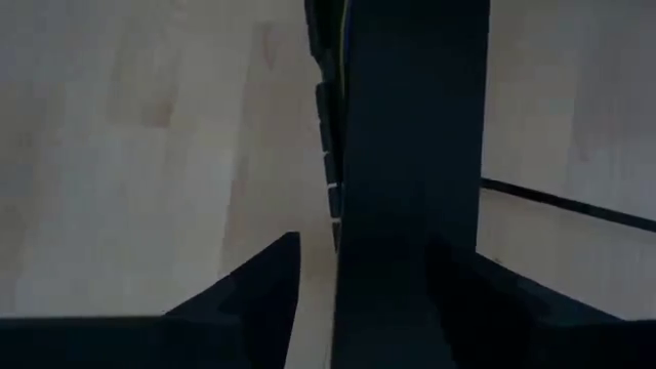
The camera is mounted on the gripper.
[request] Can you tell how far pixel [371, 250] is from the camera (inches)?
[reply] Depth: 4 inches.
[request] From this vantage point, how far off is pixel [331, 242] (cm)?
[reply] Depth: 18 centimeters.
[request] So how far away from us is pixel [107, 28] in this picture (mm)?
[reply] Roughly 207 millimeters from the viewpoint.
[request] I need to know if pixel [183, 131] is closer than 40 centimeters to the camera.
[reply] Yes
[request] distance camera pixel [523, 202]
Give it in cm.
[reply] Pixel [523, 202] sits about 17 centimeters away.
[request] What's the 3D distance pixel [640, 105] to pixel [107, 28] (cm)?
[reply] Roughly 31 centimeters.
